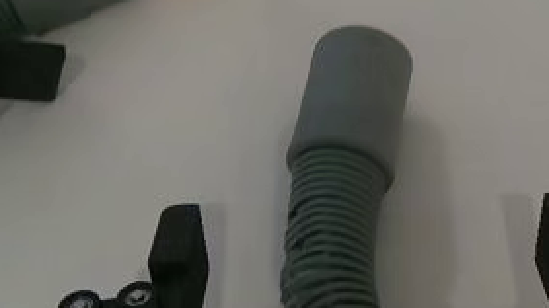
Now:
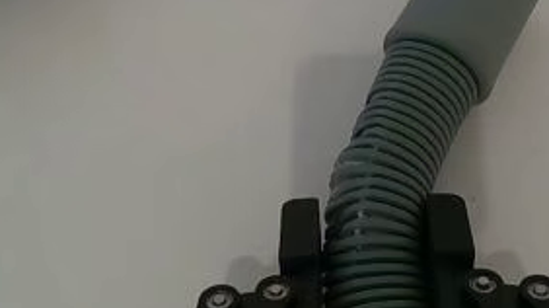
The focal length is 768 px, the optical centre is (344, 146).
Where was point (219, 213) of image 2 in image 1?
out of view
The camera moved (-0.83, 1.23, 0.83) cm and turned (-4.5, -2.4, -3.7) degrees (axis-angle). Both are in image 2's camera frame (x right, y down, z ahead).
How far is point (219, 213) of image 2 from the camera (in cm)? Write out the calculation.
Match in image 1: out of view, so can't triangulate
Depth by eye ~ 17.2 cm
